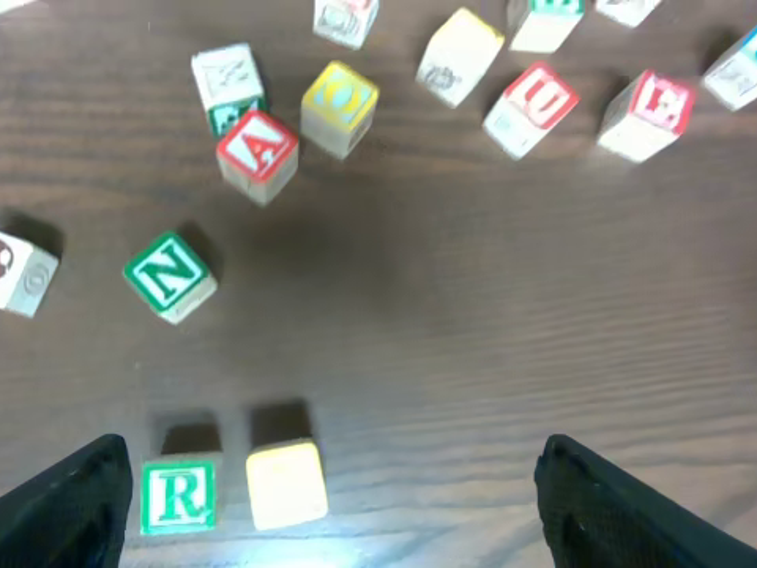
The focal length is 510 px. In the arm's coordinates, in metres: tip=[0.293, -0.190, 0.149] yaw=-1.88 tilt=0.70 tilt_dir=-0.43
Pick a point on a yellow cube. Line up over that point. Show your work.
Yellow cube: pixel (289, 504)
Where the gripper would land: (294, 431)
Gap right in the picture ≈ -0.002 m
Gap up in the picture ≈ -0.028 m
Picture right, in the arm's axes = (cos(yaw), sin(yaw)) = (cos(-1.88), sin(-1.88)) = (-0.304, -0.953)
Picture up, in the arm's axes = (-sin(yaw), cos(yaw)) = (0.953, -0.304)
Move = gap right × picture right + gap up × picture up = -0.002 × (-0.304, -0.953) + (-0.028) × (0.953, -0.304) = (-0.026, 0.010) m
Goal = tip + move = (0.293, -0.190) + (-0.026, 0.010) = (0.267, -0.180) m
Length of the move = √((-0.026)² + 0.010²) = 0.028 m
Lined up before moving (within 0.02 m)? 0.028 ≥ 0.02, so no
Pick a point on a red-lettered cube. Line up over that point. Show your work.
Red-lettered cube: pixel (257, 147)
Where the gripper would land: (294, 431)
Gap right in the picture ≈ -0.022 m
Gap up in the picture ≈ 0.132 m
Picture right, in the arm's axes = (cos(yaw), sin(yaw)) = (cos(-1.88), sin(-1.88)) = (-0.304, -0.953)
Picture up, in the arm's axes = (-sin(yaw), cos(yaw)) = (0.953, -0.304)
Move = gap right × picture right + gap up × picture up = -0.022 × (-0.304, -0.953) + 0.132 × (0.953, -0.304) = (0.132, -0.019) m
Goal = tip + move = (0.293, -0.190) + (0.132, -0.019) = (0.425, -0.209) m
Length of the move = √(0.132² + (-0.019)²) = 0.133 m
Lined up before moving (within 0.02 m)? 0.133 ≥ 0.02, so no
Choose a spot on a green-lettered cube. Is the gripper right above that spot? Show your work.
Green-lettered cube: pixel (166, 273)
Where the gripper would land: (294, 431)
Gap right in the picture ≈ -0.060 m
Gap up in the picture ≈ 0.069 m
Picture right, in the arm's axes = (cos(yaw), sin(yaw)) = (cos(-1.88), sin(-1.88)) = (-0.304, -0.953)
Picture up, in the arm's axes = (-sin(yaw), cos(yaw)) = (0.953, -0.304)
Move = gap right × picture right + gap up × picture up = -0.060 × (-0.304, -0.953) + 0.069 × (0.953, -0.304) = (0.084, 0.036) m
Goal = tip + move = (0.293, -0.190) + (0.084, 0.036) = (0.377, -0.154) m
Length of the move = √(0.084² + 0.036²) = 0.091 m
Lined up (within 0.02 m)? 0.091 ≥ 0.02, so no
